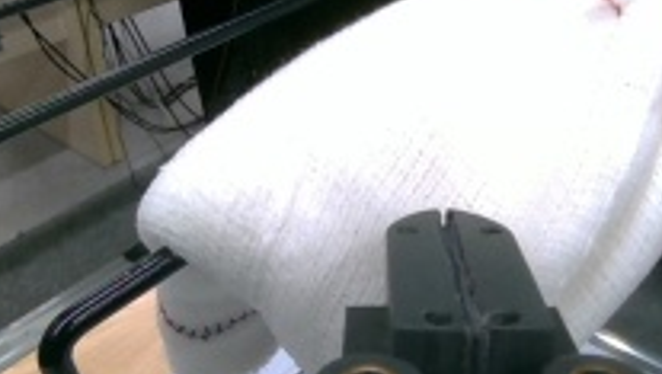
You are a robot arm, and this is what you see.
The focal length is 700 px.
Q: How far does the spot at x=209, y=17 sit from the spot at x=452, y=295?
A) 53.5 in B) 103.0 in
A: A)
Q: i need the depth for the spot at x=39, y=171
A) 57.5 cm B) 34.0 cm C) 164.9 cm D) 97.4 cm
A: C)
